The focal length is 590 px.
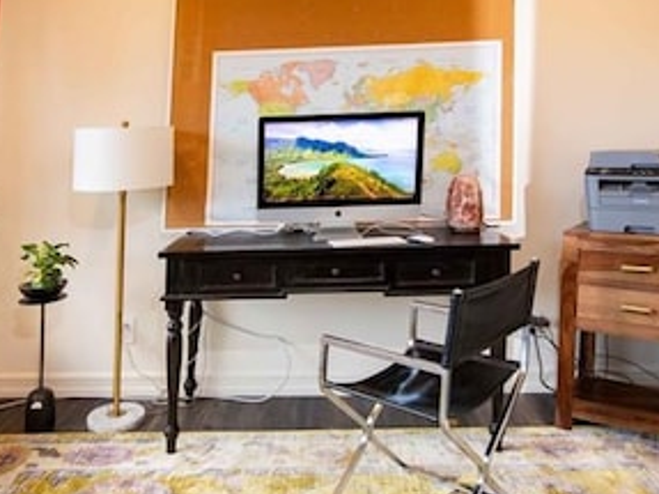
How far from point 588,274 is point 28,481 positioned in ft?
7.52

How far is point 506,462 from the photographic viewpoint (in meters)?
2.36

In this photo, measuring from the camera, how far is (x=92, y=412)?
109 inches

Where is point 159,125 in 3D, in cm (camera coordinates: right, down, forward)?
(-83, -60, 283)

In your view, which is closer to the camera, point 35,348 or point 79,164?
point 79,164

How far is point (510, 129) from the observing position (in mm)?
2787

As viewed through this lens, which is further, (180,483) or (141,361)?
(141,361)

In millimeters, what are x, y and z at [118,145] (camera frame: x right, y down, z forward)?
(-868, -423, 2383)

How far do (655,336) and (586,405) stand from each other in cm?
41

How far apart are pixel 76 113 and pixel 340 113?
1302mm

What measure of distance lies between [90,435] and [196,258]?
924mm

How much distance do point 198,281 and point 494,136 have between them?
1.52 metres

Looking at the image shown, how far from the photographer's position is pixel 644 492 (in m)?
2.17

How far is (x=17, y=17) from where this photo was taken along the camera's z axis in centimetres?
277

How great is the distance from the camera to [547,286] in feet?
9.68

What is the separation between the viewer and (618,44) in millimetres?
2755

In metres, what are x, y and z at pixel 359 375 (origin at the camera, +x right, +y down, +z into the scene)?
(0.14, 0.62, 3.04)

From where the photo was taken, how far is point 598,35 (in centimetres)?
275

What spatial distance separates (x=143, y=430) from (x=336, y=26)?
6.63ft

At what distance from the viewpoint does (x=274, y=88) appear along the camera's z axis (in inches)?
109

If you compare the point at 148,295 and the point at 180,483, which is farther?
the point at 148,295
